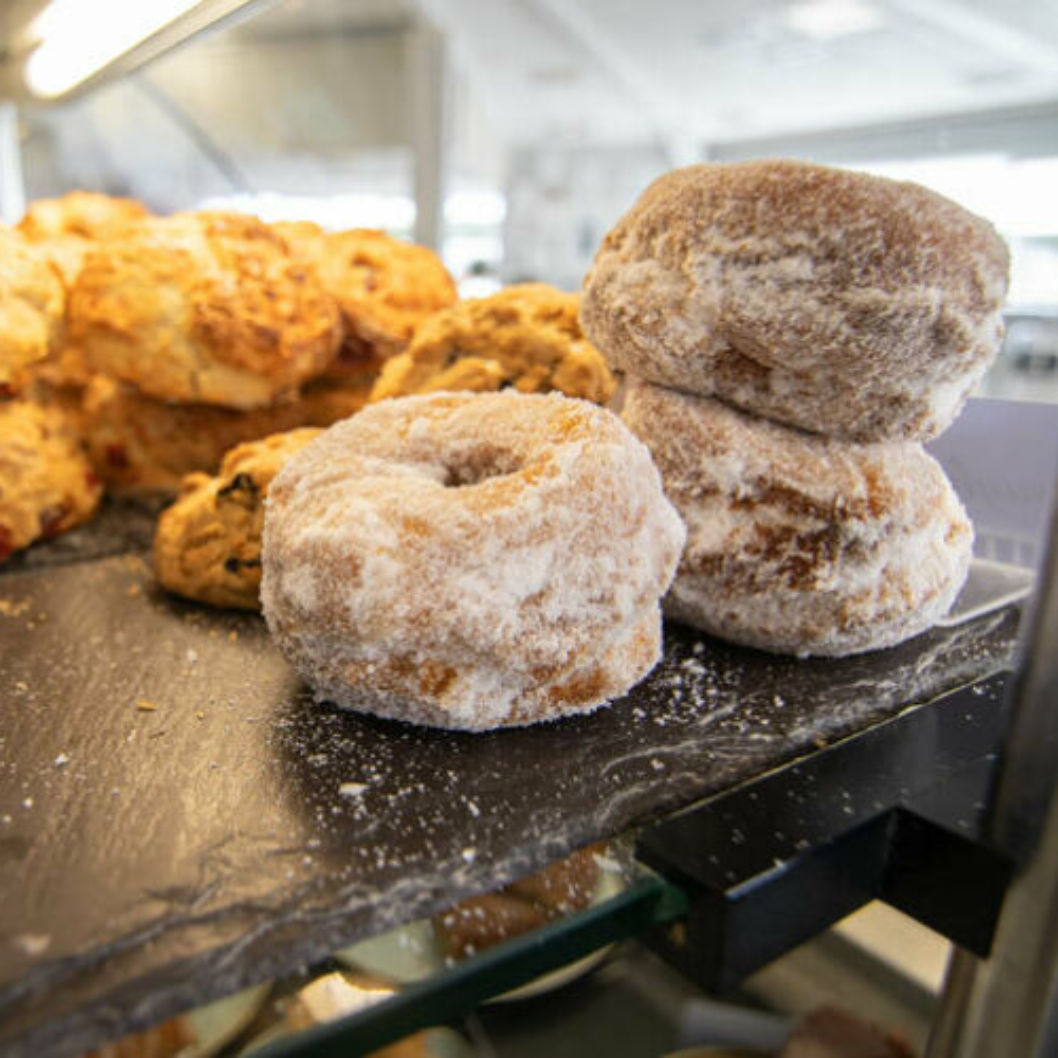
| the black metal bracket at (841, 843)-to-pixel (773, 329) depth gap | 1.8 inches |
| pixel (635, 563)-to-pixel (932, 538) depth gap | 1.8 inches |
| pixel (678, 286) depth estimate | 11.8 inches |
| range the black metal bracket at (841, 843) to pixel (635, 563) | 3.2 inches |
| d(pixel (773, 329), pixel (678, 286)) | 1.1 inches |
